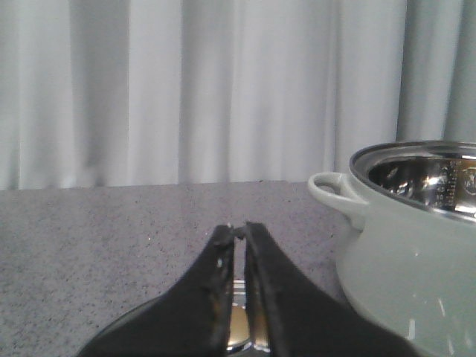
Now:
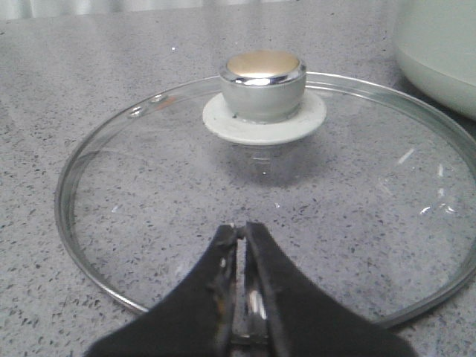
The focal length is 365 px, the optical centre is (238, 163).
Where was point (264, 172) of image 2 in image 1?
out of view
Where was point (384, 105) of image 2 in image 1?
hidden
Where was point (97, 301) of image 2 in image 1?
out of view
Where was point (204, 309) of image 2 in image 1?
on the gripper
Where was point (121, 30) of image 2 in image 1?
[102, 212]
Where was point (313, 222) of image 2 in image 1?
out of view
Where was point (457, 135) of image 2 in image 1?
out of view
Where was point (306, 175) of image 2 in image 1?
out of view
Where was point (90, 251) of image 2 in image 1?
out of view
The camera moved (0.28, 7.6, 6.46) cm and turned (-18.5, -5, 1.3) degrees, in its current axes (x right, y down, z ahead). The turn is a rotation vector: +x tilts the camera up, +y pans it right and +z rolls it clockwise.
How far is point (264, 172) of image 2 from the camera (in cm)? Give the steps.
Same point in image 1: out of view, so can't triangulate
Depth ≈ 22.0 cm
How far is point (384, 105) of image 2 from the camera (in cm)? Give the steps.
Same point in image 1: hidden, so can't triangulate
Depth ≈ 28.2 cm
